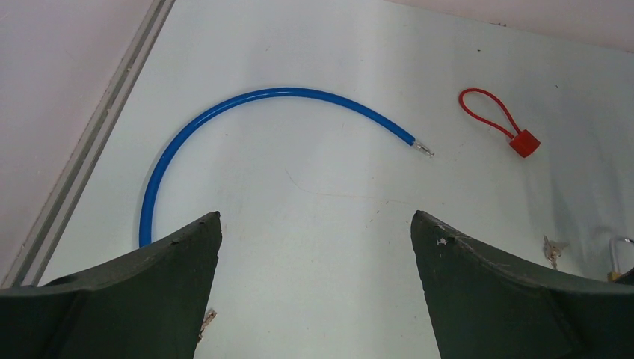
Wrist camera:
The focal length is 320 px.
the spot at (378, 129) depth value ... 18.2 in
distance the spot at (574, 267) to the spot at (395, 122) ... 11.9 in
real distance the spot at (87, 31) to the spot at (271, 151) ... 11.5 in
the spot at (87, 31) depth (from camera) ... 16.7 in
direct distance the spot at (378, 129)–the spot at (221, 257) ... 10.7 in
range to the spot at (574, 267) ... 16.3 in
